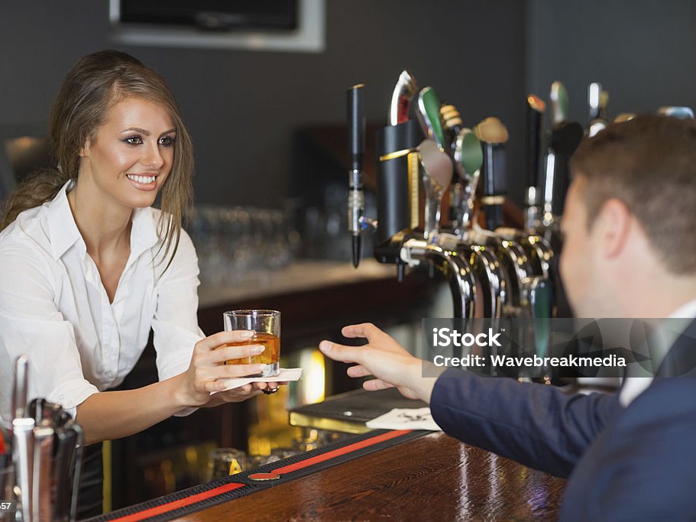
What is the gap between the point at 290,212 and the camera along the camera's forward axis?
4394 millimetres

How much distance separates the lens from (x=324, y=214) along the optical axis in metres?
4.43

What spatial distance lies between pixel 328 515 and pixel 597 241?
1.84 feet

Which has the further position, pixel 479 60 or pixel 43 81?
pixel 479 60

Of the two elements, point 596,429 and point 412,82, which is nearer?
point 596,429

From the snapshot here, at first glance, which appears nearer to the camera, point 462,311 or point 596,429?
point 596,429

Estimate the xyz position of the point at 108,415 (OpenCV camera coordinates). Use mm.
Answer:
(-442, 284, 1726)

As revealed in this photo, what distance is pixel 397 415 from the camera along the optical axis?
1.97 meters

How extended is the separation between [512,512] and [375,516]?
0.21m

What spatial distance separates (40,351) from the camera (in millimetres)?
1725

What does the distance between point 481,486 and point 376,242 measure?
677mm

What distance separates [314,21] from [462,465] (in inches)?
129

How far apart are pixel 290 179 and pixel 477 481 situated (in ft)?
9.93

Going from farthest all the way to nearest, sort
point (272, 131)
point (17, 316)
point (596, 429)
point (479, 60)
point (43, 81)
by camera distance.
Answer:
1. point (479, 60)
2. point (272, 131)
3. point (43, 81)
4. point (17, 316)
5. point (596, 429)

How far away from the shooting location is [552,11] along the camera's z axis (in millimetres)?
6012

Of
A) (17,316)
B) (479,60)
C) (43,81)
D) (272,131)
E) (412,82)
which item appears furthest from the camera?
(479,60)

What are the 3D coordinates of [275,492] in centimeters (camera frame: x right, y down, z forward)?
(-11, 36, 146)

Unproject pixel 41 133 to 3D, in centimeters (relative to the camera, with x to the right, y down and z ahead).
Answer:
(-87, -36, 268)

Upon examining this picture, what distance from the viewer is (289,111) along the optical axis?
14.5 ft

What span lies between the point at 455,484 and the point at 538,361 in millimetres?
690

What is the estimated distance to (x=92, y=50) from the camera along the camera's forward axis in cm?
351

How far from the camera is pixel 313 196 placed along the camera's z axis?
451 cm

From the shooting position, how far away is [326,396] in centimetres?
392
